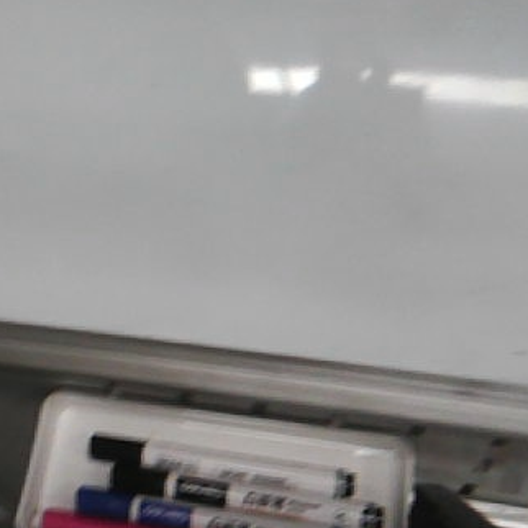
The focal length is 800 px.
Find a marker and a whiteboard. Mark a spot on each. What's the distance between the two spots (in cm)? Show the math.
Marker: at (197, 461), depth ≈ 42.9 cm
Whiteboard: at (394, 161), depth ≈ 25.5 cm
Gap in the image plane ≈ 13.8 cm
Depth gap = 42.9 - 25.5 = 17.4 cm
Straight-line distance = √(gap in the image plane² + depth gap²) = √(13.8² + 17.4²) = 22.2 cm
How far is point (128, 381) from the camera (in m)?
0.301
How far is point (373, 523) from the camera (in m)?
0.413
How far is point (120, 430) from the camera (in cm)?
44.4
